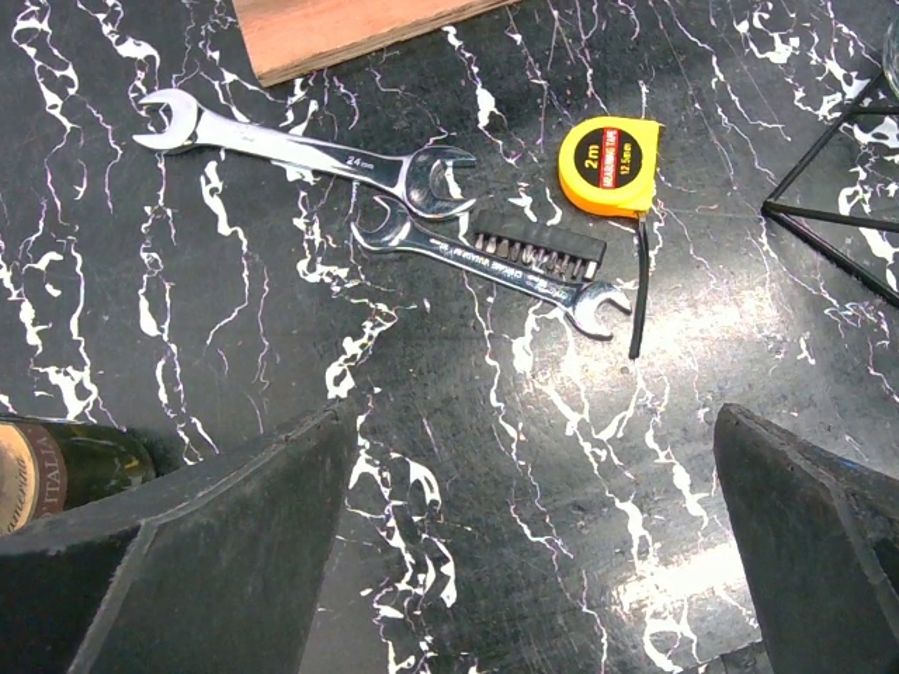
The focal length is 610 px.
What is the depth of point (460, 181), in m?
0.37
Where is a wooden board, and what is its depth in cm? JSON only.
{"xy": [302, 34], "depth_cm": 38.6}
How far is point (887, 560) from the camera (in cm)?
7.6
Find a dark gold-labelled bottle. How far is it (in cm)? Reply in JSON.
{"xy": [38, 466], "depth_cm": 25.6}
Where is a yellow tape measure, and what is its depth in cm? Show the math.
Position in the image: (608, 146)
Opposite edges: (602, 215), (612, 117)
Apparent size = √((612 - 602)² + (215 - 117)²) = 99 px
Physical size ≈ 5.9 cm
Depth = focal length × physical size / apparent size = 610 × 5.9 / 99 = 36.4 cm
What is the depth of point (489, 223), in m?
0.36
